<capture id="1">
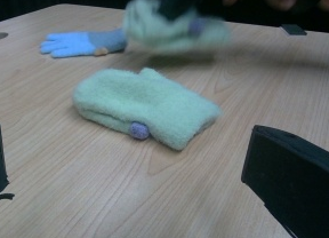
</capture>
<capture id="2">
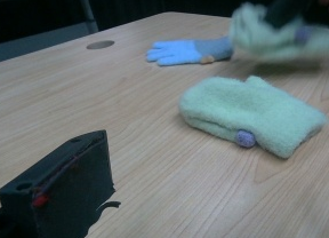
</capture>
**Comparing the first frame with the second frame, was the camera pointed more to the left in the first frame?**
No

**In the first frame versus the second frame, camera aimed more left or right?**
Right

